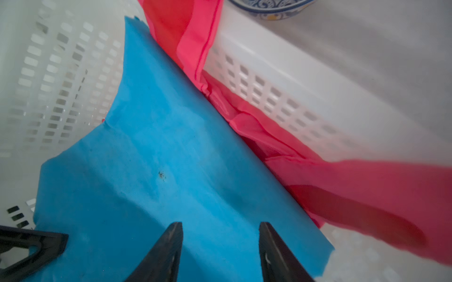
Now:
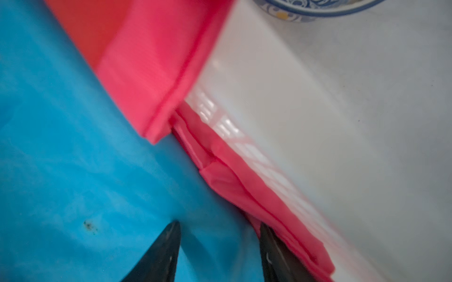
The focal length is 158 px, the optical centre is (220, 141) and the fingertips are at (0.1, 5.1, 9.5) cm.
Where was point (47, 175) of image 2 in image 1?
[137, 146]
